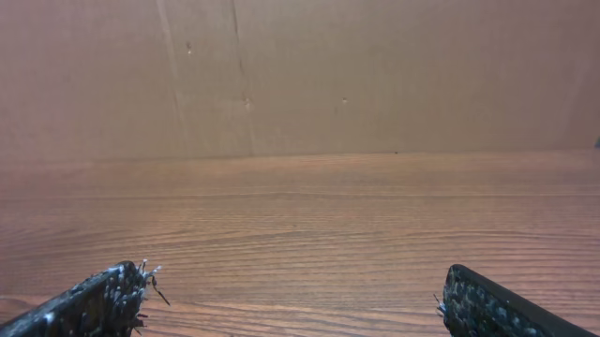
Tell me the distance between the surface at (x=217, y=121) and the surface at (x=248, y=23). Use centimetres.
20.0 cm
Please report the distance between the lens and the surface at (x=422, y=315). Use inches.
11.1 in
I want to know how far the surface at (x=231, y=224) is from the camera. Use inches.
17.2 in
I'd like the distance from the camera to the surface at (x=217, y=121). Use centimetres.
63.3 cm
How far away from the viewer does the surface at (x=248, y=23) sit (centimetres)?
54.9 cm
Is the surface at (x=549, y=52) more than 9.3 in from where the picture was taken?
yes
